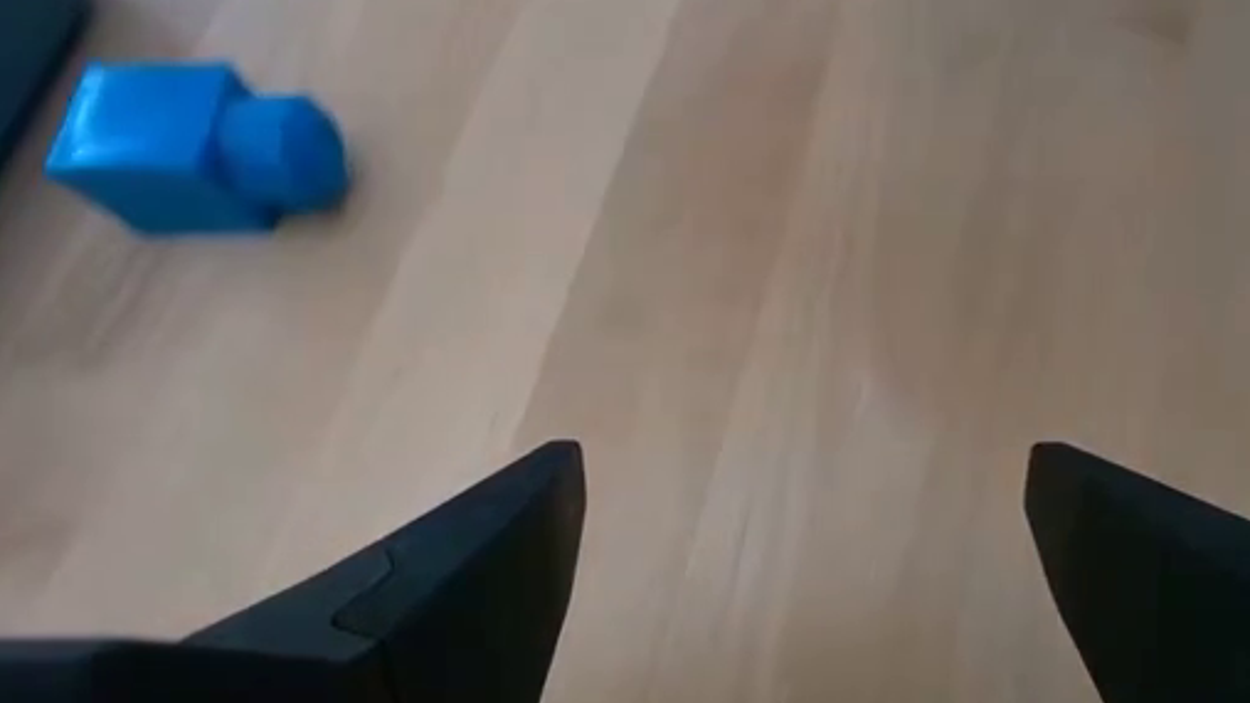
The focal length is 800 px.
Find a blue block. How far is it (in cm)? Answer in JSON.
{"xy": [198, 156], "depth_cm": 18.6}
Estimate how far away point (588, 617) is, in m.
0.170
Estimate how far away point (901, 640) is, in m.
0.164
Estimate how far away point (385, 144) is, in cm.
22.1
